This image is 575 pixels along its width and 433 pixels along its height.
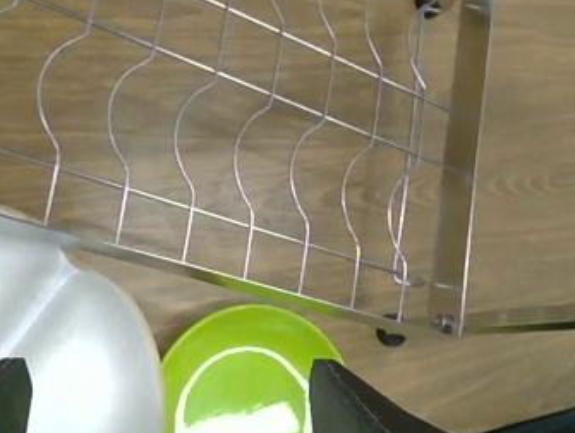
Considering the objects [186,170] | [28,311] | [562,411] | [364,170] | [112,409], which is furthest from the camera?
[562,411]

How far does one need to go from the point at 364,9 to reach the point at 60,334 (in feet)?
1.096

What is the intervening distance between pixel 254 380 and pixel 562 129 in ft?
1.233

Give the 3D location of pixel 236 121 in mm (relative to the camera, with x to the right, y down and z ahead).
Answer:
(-35, -62, 453)

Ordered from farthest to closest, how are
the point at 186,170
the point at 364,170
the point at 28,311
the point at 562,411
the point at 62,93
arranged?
the point at 562,411 > the point at 364,170 > the point at 186,170 > the point at 62,93 > the point at 28,311

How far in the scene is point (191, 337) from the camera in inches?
15.39

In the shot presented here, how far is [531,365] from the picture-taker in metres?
0.564

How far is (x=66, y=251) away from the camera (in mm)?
343

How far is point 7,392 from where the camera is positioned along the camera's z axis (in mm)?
127

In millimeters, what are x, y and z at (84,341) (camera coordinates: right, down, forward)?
(-110, 67, 350)

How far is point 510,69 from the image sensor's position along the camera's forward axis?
60.8 centimetres

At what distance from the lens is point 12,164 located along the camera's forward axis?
1.210 feet

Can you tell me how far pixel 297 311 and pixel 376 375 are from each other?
0.259 feet

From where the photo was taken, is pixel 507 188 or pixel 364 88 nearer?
pixel 364 88

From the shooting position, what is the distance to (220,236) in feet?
1.417

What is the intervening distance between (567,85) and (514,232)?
0.158 meters

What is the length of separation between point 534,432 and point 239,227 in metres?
0.306

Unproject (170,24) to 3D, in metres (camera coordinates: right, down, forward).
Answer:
(-0.076, -0.122, 0.440)

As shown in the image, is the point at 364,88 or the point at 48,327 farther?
the point at 364,88

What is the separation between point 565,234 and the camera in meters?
0.611

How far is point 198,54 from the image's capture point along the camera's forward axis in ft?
1.466

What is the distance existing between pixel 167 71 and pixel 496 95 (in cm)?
29.5

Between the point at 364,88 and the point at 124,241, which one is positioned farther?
the point at 364,88
